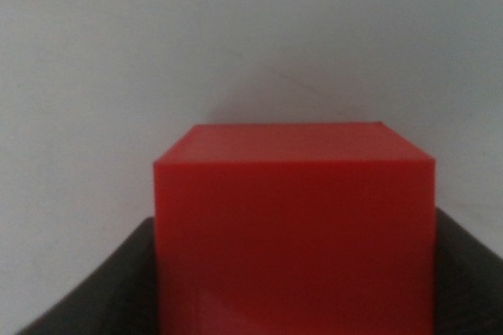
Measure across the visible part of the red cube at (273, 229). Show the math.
Real size ≈ 5.2 cm
Edge pixels: (155, 231), (434, 228)
Apparent size = √((434 − 155)² + (231 − 228)²) = 279 px
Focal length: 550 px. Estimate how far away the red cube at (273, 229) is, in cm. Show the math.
Depth = focal length × real size / apparent size = 550 × 5.2 / 279 = 10.3 cm
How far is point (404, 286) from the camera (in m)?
0.10
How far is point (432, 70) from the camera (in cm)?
15.6
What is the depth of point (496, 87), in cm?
15.7
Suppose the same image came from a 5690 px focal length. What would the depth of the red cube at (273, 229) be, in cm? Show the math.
Depth = focal length × real size / apparent size = 5690 × 5.2 / 279 = 106.1 cm
